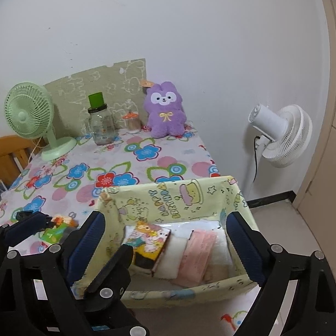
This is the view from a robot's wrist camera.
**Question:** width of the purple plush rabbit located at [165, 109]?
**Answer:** 0.132 m.

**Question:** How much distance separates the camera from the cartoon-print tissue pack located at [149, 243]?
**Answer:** 0.204 m.

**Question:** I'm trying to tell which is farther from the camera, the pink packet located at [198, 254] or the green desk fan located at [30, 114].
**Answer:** The green desk fan.

